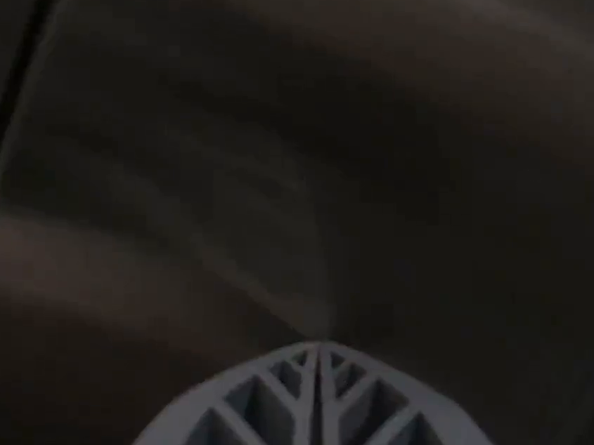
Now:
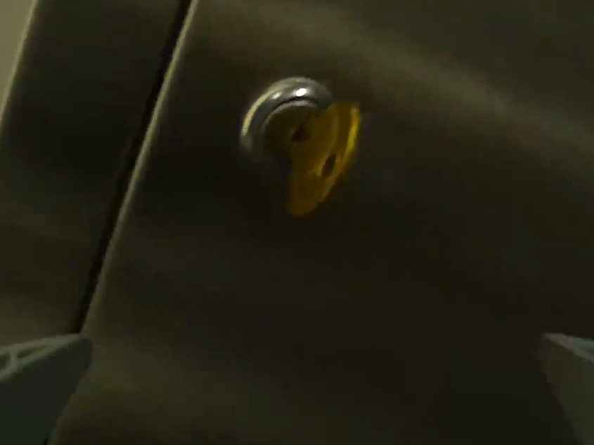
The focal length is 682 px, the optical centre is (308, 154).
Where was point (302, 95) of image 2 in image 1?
out of view
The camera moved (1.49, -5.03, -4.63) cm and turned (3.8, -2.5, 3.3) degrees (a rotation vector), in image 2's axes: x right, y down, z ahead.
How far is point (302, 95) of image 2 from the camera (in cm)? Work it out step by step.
Match in image 1: out of view, so can't triangulate
Depth by eye ≈ 12.7 cm
